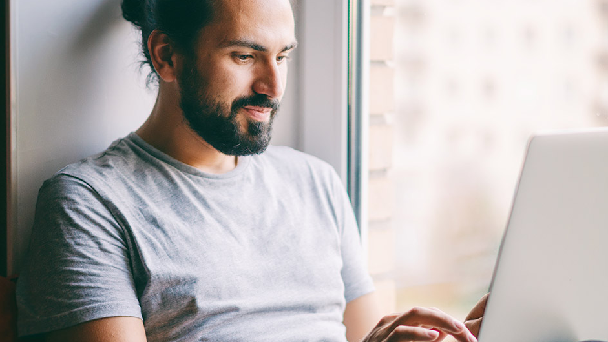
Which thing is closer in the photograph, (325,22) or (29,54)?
(29,54)

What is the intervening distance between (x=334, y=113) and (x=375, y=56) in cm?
20

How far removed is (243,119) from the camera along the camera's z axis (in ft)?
4.36

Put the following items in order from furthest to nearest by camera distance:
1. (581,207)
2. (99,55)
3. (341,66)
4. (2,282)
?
(341,66) > (99,55) > (2,282) > (581,207)

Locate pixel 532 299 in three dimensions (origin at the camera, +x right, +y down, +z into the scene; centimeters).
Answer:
(28, 16, 87)

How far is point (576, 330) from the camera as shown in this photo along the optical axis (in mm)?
954

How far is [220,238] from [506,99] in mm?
677

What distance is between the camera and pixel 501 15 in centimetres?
149

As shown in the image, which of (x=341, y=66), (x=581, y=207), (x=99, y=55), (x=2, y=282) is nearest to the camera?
(x=581, y=207)

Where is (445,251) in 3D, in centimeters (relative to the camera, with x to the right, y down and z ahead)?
(34, 19, 169)

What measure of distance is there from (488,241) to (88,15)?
0.96 m

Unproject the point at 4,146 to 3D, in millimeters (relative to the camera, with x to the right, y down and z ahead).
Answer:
(-540, -44, 1319)

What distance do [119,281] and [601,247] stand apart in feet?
2.31

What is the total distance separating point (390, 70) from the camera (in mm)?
1806

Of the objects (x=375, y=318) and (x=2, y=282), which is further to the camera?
(x=375, y=318)

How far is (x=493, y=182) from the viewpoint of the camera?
1558mm

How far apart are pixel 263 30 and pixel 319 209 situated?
377 millimetres

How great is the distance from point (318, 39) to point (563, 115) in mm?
616

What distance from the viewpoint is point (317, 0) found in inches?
68.3

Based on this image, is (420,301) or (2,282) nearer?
(2,282)

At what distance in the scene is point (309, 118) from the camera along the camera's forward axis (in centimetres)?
172

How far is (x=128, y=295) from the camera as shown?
1108 mm

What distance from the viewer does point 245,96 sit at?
52.5 inches
